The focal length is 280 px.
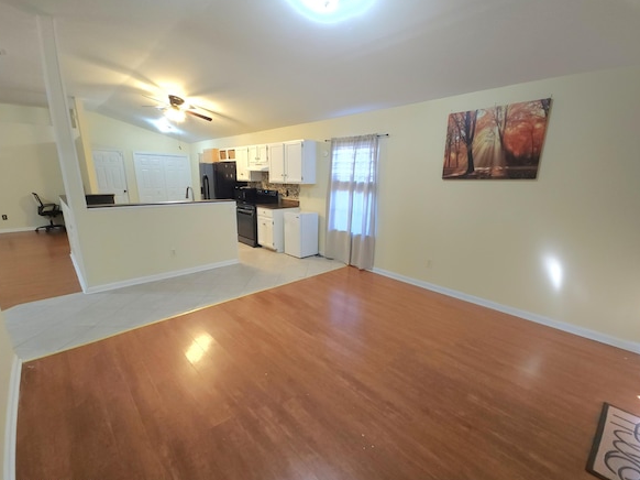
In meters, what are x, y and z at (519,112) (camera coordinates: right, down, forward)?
(2.02, -1.28, 2.88)

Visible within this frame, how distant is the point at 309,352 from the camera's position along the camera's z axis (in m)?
2.35

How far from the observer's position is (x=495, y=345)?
8.34 feet

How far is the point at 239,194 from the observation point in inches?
252

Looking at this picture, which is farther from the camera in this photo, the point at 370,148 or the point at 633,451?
the point at 370,148

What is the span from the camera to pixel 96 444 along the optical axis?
1.48 m

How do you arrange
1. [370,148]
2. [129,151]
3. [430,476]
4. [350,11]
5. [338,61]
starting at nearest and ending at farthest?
1. [430,476]
2. [350,11]
3. [338,61]
4. [370,148]
5. [129,151]

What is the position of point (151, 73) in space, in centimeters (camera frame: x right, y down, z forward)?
(-241, -237, 405)

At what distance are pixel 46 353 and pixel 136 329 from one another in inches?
24.7

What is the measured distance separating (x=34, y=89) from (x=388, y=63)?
6647 mm

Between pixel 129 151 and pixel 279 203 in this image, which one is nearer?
pixel 279 203

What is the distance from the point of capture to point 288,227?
5.17 metres

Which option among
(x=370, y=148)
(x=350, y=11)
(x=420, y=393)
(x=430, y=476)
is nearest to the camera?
(x=430, y=476)

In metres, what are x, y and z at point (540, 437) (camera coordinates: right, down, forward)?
(1.31, 1.18, 1.62)

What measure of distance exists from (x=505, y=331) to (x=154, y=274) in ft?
14.1

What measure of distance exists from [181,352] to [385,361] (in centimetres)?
170

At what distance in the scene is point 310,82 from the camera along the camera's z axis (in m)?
3.58

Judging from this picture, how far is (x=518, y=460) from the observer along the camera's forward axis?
149 centimetres

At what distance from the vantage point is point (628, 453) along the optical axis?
154 centimetres

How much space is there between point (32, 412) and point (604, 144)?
478 cm

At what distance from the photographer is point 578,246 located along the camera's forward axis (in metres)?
2.71

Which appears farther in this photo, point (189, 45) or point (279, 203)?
point (279, 203)

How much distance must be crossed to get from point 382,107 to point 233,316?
11.0 feet
